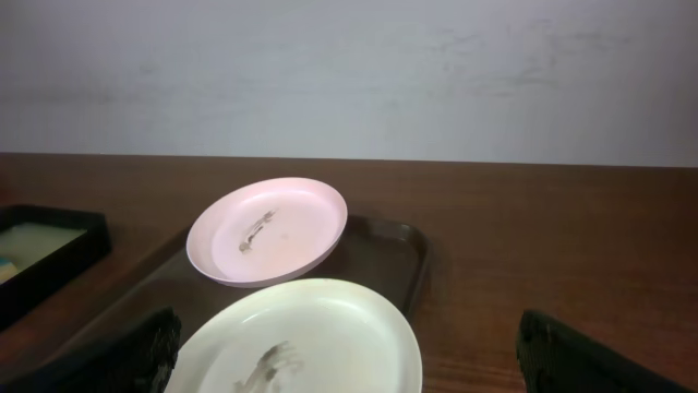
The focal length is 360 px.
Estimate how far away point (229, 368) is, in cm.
28.3
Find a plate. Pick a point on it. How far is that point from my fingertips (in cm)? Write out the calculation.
Where the fingertips would meet: pixel (345, 325), depth ≈ 9.5 cm
Plate: pixel (313, 336), depth ≈ 30.4 cm
Ahead = object depth - fingertip depth = 30.4 - 9.5 = 20.9 cm
Right of the fingertips ≈ -2.8 cm
Down from the fingertips ≈ 8.7 cm
Total distance = √(ahead² + right² + down²) = √(20.9² + (-2.8)² + 8.7²) = 22.8 cm
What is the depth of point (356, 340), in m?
0.299
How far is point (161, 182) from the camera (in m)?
0.623
